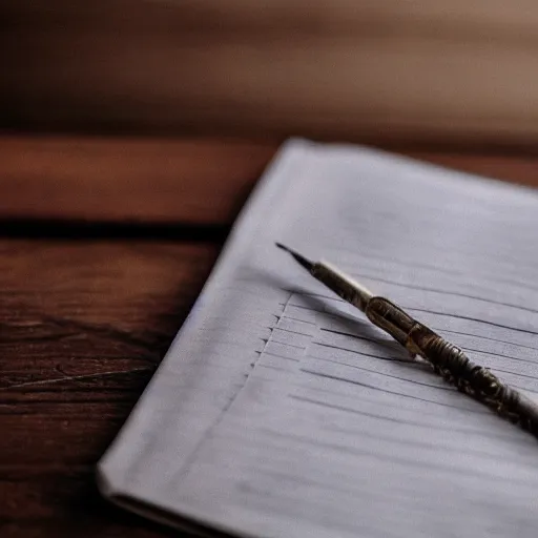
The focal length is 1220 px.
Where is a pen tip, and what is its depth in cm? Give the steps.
Position in the image: (296, 256)
Edge pixels: (275, 243), (311, 267)
Size in pixels = sqrt((311 - 275)^2 + (267 - 243)^2) = 43 px
Real size ≈ 1.3 cm
Depth = focal length * real size / size in pixels = 1220 * 1.3 / 43 = 36.9 cm
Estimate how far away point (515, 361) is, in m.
0.345
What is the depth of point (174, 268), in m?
0.389
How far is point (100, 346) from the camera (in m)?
0.356
